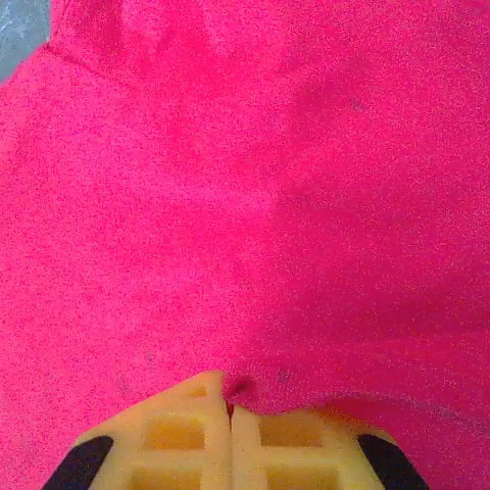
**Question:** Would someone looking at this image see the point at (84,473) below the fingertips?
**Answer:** Yes.

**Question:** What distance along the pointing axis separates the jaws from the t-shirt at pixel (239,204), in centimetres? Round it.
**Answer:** 6

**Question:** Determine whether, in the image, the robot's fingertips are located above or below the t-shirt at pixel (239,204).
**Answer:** Below.

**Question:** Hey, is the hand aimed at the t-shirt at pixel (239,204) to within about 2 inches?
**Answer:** Yes.

